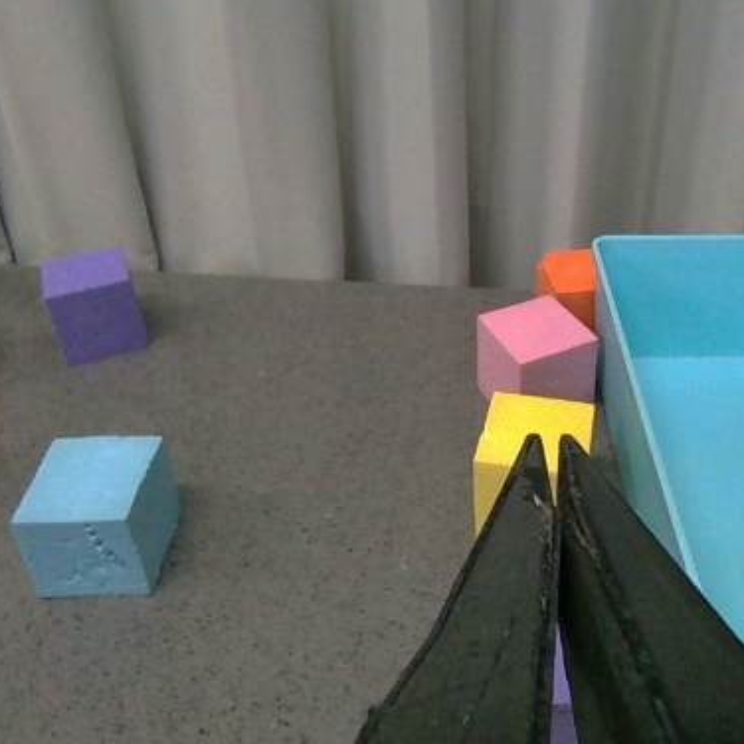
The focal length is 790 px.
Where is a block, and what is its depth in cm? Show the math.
Location: (99, 507)
Endpoints: (12, 518), (178, 513)
Size in pixels = √((178 − 12)² + (518 − 513)²) = 166 px
Physical size ≈ 8.5 cm
Depth = focal length × physical size ÷ size in pixels = 790 × 8.5 ÷ 166 = 40.5 cm
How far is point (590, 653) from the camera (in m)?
0.076
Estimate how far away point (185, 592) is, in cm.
41.9
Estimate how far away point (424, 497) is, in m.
0.478
